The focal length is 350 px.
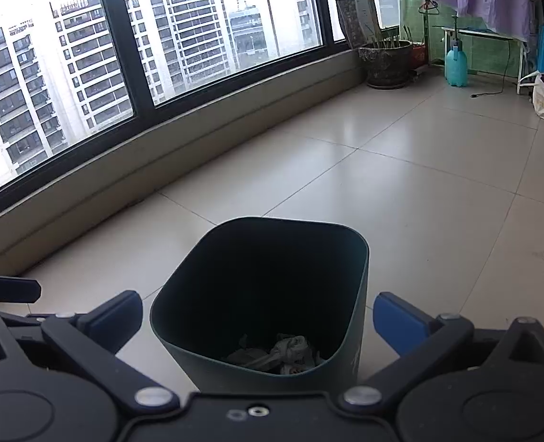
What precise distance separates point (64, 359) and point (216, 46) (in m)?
1.445

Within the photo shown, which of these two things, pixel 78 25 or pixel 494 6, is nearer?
pixel 78 25

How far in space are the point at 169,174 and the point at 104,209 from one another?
0.902ft

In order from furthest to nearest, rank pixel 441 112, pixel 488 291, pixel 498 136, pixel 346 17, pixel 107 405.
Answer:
pixel 346 17 > pixel 441 112 > pixel 498 136 > pixel 488 291 > pixel 107 405

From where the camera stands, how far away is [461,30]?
1.397 m

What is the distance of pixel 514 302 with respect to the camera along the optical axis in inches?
21.63

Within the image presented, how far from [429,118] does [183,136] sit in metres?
0.971

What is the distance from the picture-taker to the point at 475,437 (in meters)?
0.042

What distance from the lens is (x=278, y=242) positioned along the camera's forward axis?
0.460 meters

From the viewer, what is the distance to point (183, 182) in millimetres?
1233

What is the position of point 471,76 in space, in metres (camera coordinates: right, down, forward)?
(1.083, -0.773, 1.568)

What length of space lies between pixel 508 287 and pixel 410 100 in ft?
3.758

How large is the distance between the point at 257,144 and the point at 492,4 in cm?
127.1

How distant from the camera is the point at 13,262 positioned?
930 millimetres

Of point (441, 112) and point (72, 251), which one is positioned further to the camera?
point (441, 112)

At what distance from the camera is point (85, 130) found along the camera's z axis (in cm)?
107.2

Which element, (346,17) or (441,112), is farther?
(346,17)

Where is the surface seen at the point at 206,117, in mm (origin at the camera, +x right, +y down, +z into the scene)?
(-245, -388, 1274)

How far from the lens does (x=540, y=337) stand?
6.8 centimetres

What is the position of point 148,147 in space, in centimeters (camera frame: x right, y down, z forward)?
(-43.1, -25.5, 116.4)

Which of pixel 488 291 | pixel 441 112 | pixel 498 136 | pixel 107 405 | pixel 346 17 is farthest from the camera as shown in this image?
pixel 346 17

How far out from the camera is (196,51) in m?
1.247

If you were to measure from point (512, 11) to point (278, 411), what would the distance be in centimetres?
180.8
